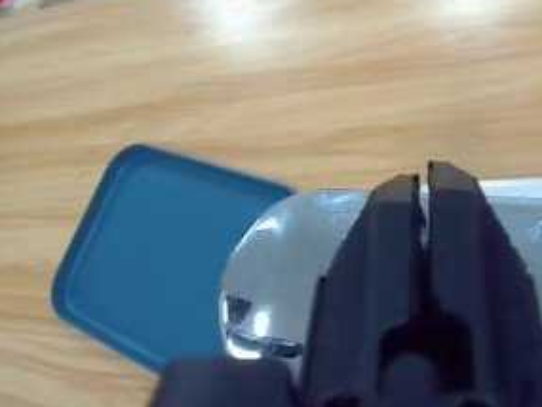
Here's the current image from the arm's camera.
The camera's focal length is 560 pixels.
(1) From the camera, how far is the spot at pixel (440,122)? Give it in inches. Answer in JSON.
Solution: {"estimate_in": 15.4}
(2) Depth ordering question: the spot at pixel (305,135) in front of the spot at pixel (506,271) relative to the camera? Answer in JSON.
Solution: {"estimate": false}
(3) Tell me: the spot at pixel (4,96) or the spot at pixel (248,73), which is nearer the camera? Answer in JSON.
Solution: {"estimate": "spot at pixel (248,73)"}
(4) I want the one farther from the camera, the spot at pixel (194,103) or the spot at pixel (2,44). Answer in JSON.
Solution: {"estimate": "spot at pixel (2,44)"}
